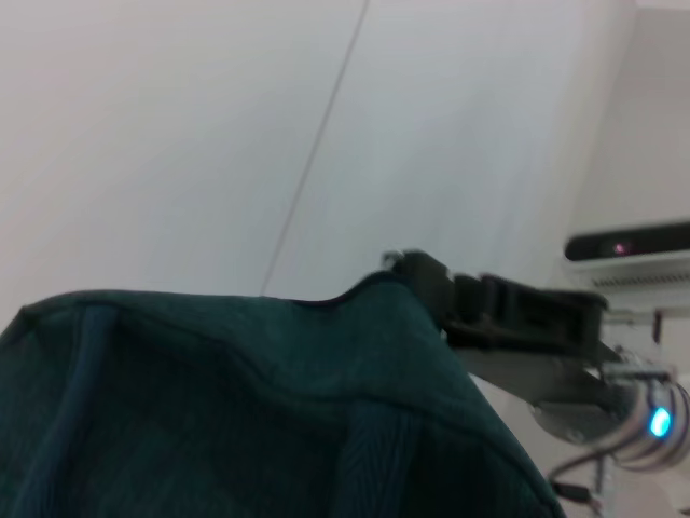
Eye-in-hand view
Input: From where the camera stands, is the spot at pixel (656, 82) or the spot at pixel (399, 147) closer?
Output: spot at pixel (399, 147)
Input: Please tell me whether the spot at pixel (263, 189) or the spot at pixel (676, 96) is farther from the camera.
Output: spot at pixel (676, 96)
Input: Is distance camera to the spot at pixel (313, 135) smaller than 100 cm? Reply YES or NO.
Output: YES
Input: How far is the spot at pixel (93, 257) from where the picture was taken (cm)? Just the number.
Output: 48.9
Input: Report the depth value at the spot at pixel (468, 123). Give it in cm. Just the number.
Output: 94.5
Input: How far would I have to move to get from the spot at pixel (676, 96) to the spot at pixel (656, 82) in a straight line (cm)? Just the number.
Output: 5.8
